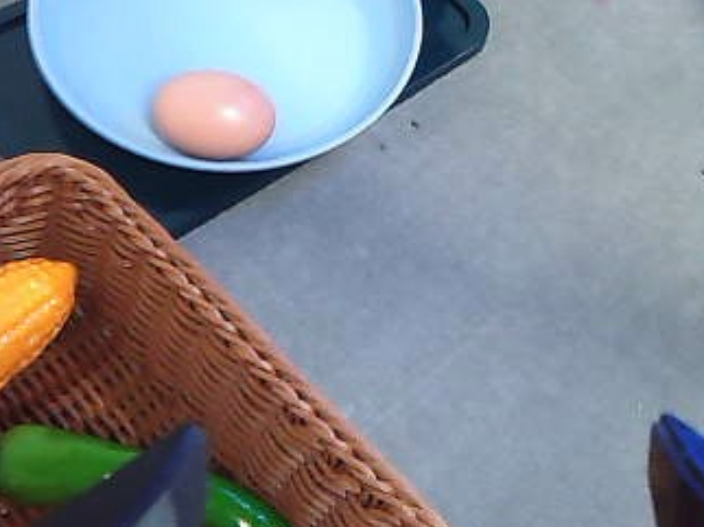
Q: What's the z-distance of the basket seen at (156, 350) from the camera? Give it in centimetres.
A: About 42.5 centimetres.
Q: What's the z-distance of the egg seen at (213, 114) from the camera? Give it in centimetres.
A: About 48.0 centimetres.
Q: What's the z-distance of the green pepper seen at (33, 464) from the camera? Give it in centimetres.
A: About 37.4 centimetres.
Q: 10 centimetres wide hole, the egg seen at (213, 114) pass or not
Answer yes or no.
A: Yes.
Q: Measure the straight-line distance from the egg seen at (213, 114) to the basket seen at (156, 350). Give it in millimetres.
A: About 120 millimetres.
